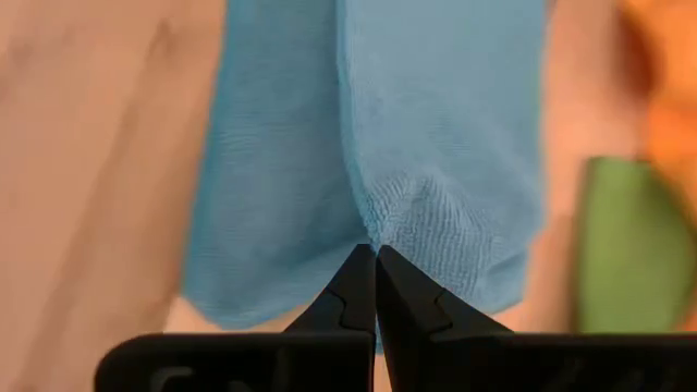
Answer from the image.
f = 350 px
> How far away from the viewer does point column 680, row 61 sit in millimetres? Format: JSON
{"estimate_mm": 194}
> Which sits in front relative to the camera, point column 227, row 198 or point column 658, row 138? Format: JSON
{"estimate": "point column 227, row 198"}
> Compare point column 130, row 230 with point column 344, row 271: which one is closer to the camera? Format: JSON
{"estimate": "point column 344, row 271"}
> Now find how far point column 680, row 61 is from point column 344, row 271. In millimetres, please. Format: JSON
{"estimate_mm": 233}
